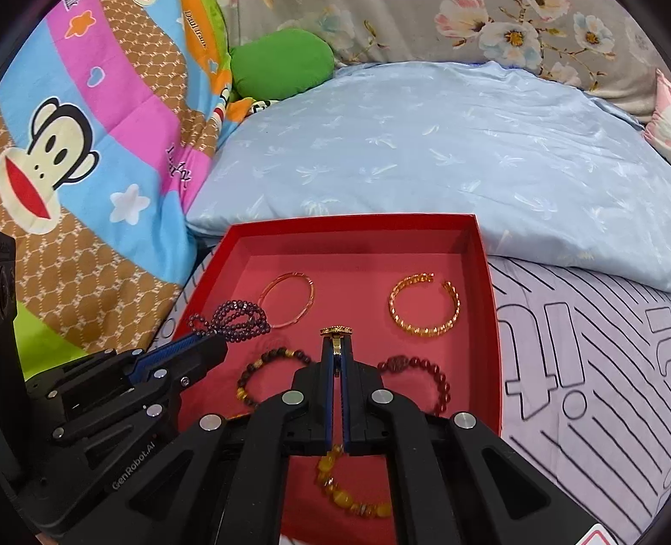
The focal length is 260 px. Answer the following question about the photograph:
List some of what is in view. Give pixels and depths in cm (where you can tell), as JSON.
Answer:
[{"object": "dark red bead bracelet", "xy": [422, 371]}, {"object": "purple bead necklace", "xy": [234, 320]}, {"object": "thin gold bangle", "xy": [287, 305]}, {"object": "lilac striped cover", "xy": [592, 369]}, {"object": "red tray", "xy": [488, 302], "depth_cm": 15.2}, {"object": "gold cuff", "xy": [424, 309], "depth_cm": 20.5}]

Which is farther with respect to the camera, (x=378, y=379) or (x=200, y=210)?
(x=200, y=210)

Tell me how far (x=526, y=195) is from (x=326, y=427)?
277mm

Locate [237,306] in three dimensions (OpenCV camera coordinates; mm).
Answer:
(-60, 21, 154)

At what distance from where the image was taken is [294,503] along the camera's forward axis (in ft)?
0.427

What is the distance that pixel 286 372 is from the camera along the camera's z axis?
199 mm

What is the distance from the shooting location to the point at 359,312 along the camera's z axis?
8.64 inches

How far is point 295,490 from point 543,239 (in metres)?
0.286

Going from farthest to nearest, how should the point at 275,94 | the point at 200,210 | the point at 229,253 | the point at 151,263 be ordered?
1. the point at 275,94
2. the point at 200,210
3. the point at 151,263
4. the point at 229,253

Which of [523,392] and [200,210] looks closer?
[523,392]

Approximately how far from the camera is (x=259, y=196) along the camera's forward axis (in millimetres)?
300

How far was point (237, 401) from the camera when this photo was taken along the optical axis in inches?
7.52

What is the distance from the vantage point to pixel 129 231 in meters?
0.281

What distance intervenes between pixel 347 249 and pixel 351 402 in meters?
0.190

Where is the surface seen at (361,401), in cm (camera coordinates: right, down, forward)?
(0.9, 4.2, 7.8)

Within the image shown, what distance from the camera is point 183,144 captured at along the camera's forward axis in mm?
400

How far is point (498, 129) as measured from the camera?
0.307 metres

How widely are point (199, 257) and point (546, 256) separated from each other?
1.379ft
